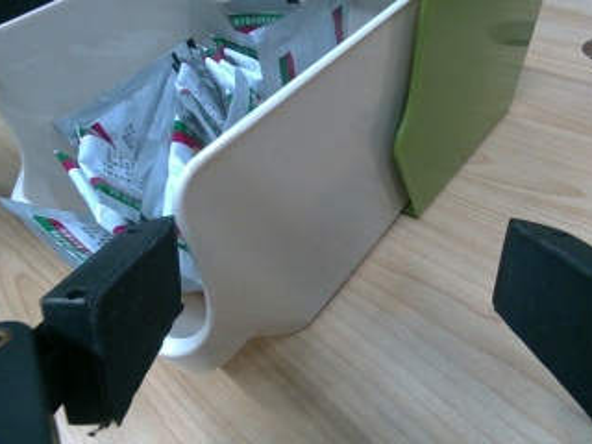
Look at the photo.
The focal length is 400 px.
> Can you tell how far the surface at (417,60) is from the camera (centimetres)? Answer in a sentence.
The range from the camera to the surface at (417,60) is 13.3 centimetres.
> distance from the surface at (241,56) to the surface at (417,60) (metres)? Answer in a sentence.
Measured point to point, the surface at (241,56) and the surface at (417,60) are 0.096 metres apart.
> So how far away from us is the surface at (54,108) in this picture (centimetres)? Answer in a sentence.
Looking through the camera, the surface at (54,108) is about 17.8 centimetres away.
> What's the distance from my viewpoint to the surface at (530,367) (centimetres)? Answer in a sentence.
Looking through the camera, the surface at (530,367) is about 15.6 centimetres away.
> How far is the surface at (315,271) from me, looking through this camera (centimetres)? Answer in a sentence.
In camera coordinates, the surface at (315,271) has a depth of 15.8 centimetres.
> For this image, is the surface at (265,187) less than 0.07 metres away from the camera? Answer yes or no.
no
